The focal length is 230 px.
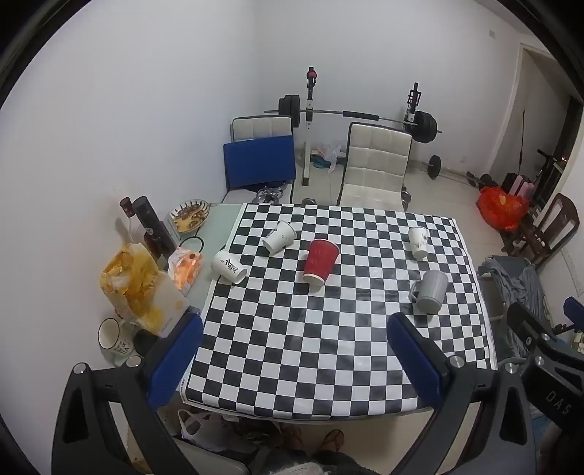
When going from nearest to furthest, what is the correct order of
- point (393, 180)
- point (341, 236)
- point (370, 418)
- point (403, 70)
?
point (370, 418), point (341, 236), point (393, 180), point (403, 70)

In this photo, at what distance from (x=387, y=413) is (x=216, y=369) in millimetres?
429

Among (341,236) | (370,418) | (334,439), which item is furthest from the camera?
(334,439)

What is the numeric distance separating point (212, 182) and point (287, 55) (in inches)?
61.37

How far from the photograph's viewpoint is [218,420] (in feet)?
2.473

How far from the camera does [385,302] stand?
0.577 m

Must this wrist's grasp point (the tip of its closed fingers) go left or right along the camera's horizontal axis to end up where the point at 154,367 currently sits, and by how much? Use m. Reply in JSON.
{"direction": "left", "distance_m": 0.055}

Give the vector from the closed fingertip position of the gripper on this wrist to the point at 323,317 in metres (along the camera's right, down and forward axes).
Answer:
(0.080, 0.146, 0.428)

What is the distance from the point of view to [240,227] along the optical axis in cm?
76.6

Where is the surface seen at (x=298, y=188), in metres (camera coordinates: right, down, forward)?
(0.054, -0.558, 2.057)

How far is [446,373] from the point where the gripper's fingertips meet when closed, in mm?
93

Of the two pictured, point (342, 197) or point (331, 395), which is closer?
point (331, 395)

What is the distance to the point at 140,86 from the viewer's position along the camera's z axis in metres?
0.464

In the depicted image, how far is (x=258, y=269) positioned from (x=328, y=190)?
155.6cm

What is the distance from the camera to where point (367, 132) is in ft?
3.782

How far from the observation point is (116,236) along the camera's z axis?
0.520 metres

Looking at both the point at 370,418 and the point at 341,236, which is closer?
the point at 370,418

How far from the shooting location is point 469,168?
216.4 centimetres

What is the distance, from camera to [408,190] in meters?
2.056

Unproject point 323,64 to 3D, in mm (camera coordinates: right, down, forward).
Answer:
(287, -1738, 1592)

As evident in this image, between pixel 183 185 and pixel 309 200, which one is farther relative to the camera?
pixel 309 200

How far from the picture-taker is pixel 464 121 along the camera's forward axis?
170.8cm

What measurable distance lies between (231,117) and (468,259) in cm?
153.1

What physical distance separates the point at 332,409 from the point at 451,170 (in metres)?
3.048

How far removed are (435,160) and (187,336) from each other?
286.0 cm

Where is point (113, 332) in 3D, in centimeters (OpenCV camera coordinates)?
(-50.1, 23.6, 44.1)

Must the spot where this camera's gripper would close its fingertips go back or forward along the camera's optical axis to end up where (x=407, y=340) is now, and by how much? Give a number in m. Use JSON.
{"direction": "back", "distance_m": 0.039}
